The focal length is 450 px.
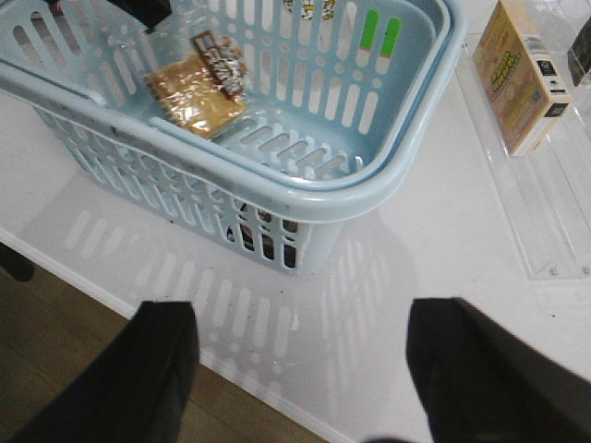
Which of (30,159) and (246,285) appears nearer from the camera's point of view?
(246,285)

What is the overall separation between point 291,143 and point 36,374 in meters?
1.052

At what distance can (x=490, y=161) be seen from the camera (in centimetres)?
49.4

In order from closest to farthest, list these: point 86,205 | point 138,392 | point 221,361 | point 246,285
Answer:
point 138,392, point 221,361, point 246,285, point 86,205

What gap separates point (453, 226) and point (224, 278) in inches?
8.99

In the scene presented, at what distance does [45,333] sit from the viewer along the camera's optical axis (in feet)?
3.981

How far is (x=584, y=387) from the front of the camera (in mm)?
73

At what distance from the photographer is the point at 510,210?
46.3 centimetres

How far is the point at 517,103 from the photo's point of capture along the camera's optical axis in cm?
47.5

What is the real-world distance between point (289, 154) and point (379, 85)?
0.391 feet

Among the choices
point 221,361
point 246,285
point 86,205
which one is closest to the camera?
point 221,361

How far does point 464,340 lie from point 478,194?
0.412 metres

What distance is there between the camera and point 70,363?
1177 mm

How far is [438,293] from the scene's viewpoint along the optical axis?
1.355 feet

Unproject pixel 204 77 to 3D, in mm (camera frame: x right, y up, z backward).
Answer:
(-84, 127, -436)

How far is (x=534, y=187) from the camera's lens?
479 millimetres

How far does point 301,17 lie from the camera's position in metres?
0.398

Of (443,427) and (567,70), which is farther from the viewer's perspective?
(567,70)

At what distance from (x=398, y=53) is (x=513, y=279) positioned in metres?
0.230

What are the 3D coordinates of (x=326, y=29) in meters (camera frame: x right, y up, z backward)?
(0.030, 0.163, -0.411)

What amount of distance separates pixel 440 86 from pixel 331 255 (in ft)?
0.630

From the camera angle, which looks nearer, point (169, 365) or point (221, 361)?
point (169, 365)

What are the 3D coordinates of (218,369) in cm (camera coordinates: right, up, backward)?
(-6.0, -12.8, -36.9)
